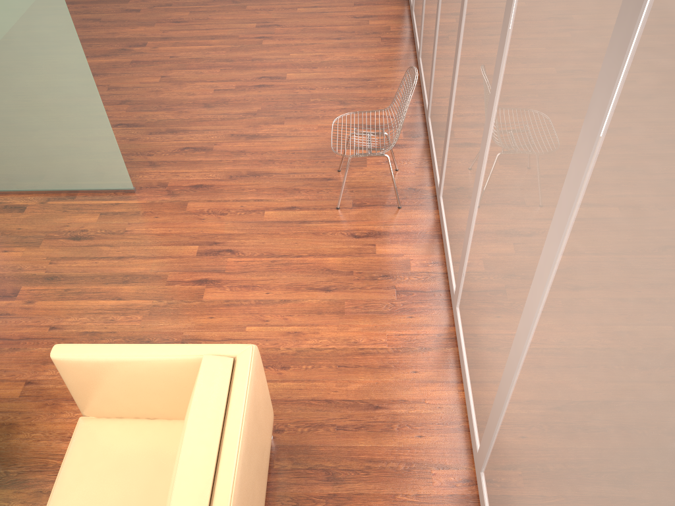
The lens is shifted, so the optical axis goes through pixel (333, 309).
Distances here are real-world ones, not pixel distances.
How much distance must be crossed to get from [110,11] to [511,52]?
6.01 metres

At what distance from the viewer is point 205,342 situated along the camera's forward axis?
344 centimetres

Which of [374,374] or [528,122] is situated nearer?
[528,122]

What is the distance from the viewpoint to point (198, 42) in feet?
19.8

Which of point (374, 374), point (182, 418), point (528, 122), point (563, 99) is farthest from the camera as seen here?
point (374, 374)

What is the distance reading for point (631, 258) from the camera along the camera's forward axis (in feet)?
3.96

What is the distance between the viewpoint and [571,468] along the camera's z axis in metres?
1.56

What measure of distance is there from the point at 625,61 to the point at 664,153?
28 cm

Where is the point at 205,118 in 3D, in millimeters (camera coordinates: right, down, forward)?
(-1111, -1664, 5060)

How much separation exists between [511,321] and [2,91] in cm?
359

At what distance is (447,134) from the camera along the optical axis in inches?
145

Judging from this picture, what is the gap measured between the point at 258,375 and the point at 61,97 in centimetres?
263

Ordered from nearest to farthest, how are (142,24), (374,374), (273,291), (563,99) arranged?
(563,99)
(374,374)
(273,291)
(142,24)

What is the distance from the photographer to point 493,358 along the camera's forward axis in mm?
2468

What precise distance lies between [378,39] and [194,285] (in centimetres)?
364

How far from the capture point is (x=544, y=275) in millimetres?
1754

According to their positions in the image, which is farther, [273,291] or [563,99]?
[273,291]

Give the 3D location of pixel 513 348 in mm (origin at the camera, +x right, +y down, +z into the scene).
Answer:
(656, 141, 2113)

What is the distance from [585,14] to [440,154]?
8.74 ft

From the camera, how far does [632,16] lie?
118 centimetres

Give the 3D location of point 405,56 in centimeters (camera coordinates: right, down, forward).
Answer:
(71, -246, 566)

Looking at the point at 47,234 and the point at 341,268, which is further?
the point at 47,234

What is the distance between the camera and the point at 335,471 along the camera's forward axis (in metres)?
2.88
